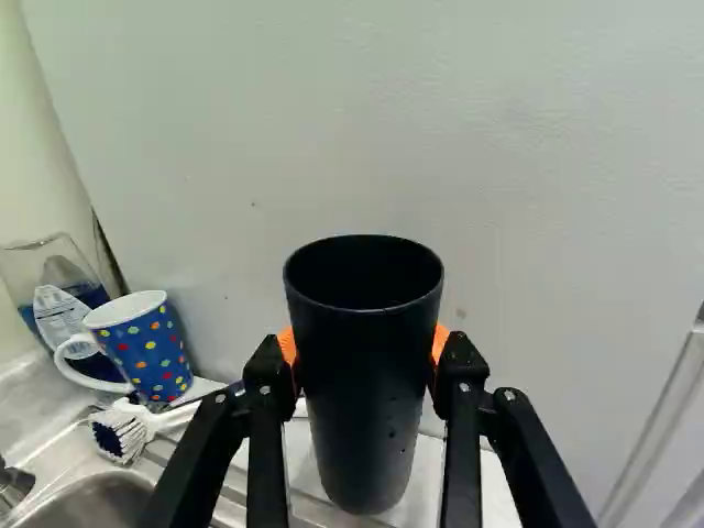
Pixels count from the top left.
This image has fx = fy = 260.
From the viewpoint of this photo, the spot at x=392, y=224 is 22 centimeters away.
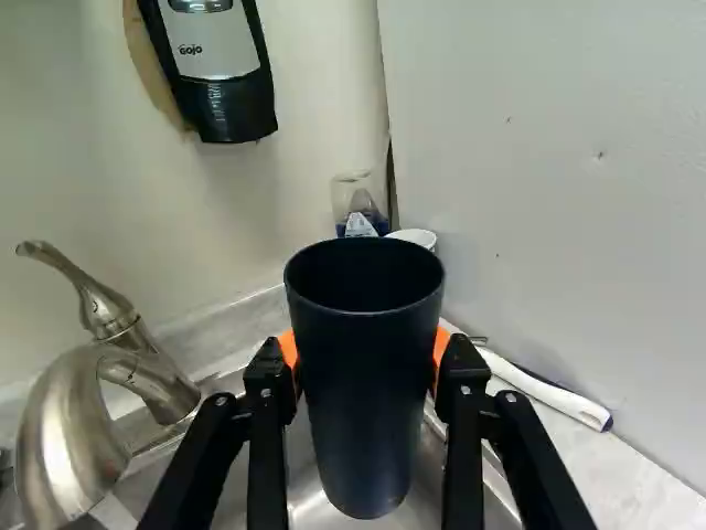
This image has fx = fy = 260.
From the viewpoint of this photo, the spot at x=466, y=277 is 37 centimeters away.
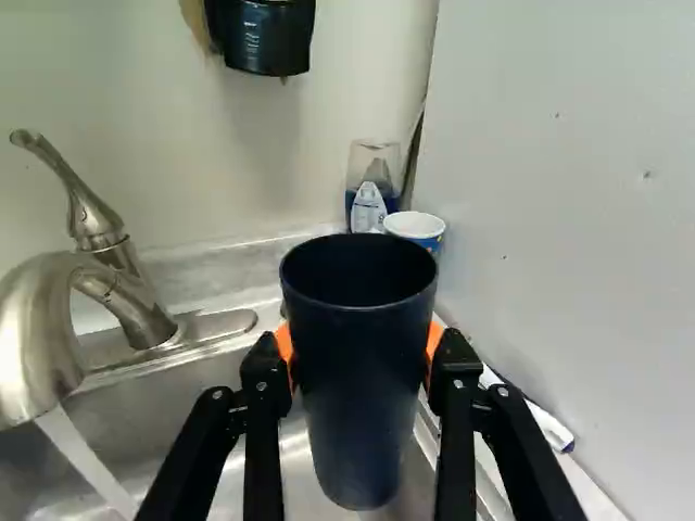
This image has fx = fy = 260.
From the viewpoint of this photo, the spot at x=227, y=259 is 42 centimeters away.
